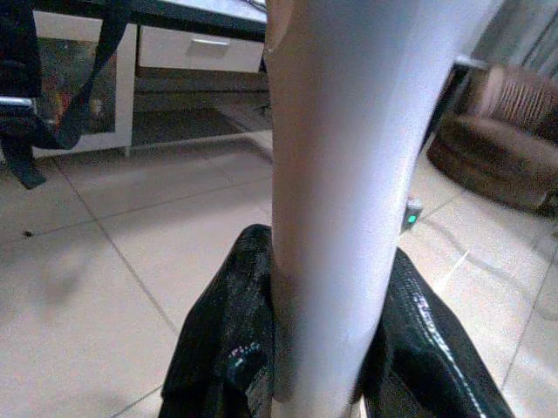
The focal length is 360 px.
[request] Where along the depth axis is the pale handle at pixel (x=349, y=174), counting from the camera in metres? Reply in plain English.
[reply] The pale handle at pixel (x=349, y=174) appears at a camera distance of 0.052 m.
[request] Where along the depth axis is the spot at pixel (x=82, y=214), counting from the camera in metres? Reply in plain English.
[reply] The spot at pixel (x=82, y=214) appears at a camera distance of 0.914 m.
[request] Where along the depth axis is the spot at pixel (x=160, y=300), counting from the camera in metres? Reply in plain English.
[reply] The spot at pixel (x=160, y=300) appears at a camera distance of 0.803 m.
[request] Where along the depth axis is the spot at pixel (x=370, y=363), counting from the camera in metres? Reply in plain English.
[reply] The spot at pixel (x=370, y=363) appears at a camera distance of 0.065 m.
[request] Where along the depth axis is the spot at pixel (x=523, y=350), counting from the camera in metres? Reply in plain English.
[reply] The spot at pixel (x=523, y=350) appears at a camera distance of 0.985 m.
[request] Where along the depth axis is the spot at pixel (x=289, y=317), counting from the camera in metres? Reply in plain English.
[reply] The spot at pixel (x=289, y=317) appears at a camera distance of 0.064 m.
[request] How far is the pale handle at pixel (x=349, y=174) away from the spot at pixel (x=160, y=300) in metres? Reply in plain English.
[reply] The Euclidean distance from the pale handle at pixel (x=349, y=174) to the spot at pixel (x=160, y=300) measures 0.831 m.
